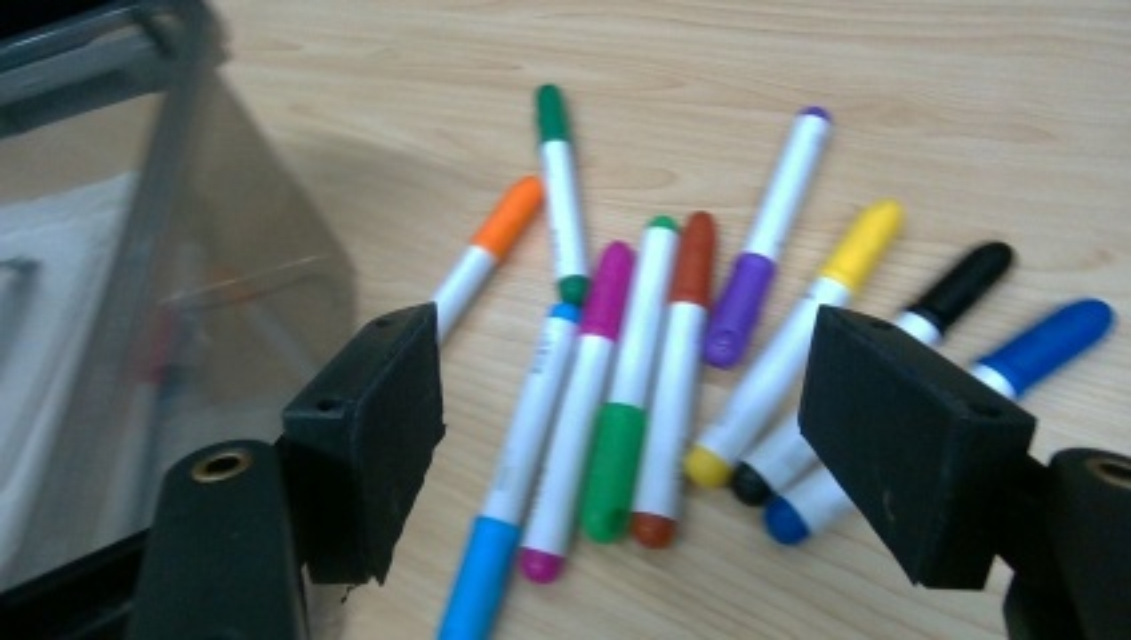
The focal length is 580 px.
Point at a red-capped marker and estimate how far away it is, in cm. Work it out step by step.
Position in the image: (689, 300)
Edges: (650, 548), (699, 215)
Size in the image = sqrt((699 - 650)^2 + (548 - 215)^2) = 337 px
True size ≈ 13.2 cm
Distance from the camera = focal length * true size / size in the image = 580 * 13.2 / 337 = 22.7 cm
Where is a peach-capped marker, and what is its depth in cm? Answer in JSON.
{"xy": [497, 236], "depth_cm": 26.4}
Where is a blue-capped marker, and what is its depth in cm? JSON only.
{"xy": [497, 526], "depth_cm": 19.9}
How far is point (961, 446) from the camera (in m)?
0.067
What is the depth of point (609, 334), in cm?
22.7
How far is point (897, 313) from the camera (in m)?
0.220
